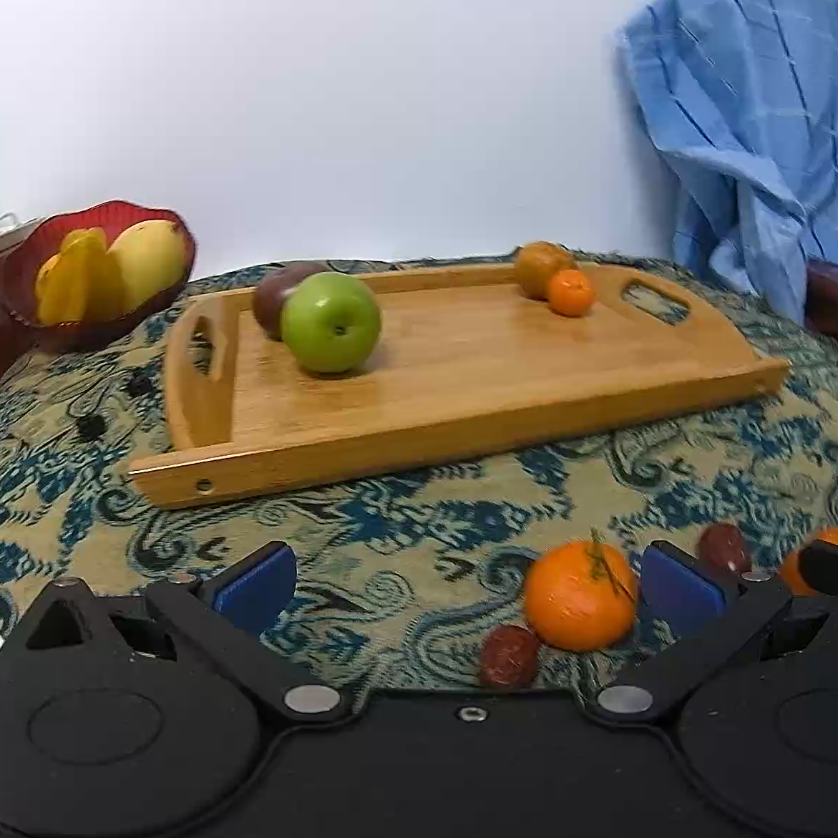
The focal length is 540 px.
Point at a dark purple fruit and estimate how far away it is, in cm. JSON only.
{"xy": [271, 295], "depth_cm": 33.1}
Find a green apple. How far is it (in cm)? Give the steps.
Location: (330, 323)
Edges: (291, 352), (374, 295)
Apparent size = √((374 − 291)² + (352 − 295)²) = 101 px
Physical size ≈ 5.6 cm
Depth = focal length × physical size ÷ apparent size = 540 × 5.6 ÷ 101 = 29.9 cm
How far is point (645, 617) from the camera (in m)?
0.179
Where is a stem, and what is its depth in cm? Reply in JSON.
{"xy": [597, 556], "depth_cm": 17.1}
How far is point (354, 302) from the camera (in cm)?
28.6
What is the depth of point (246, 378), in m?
0.298
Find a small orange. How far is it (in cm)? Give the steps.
Location: (572, 292)
Edges: (544, 293), (595, 293)
Apparent size = 595 − 544 = 51 px
Physical size ≈ 3.9 cm
Depth = focal length × physical size ÷ apparent size = 540 × 3.9 ÷ 51 = 41.3 cm
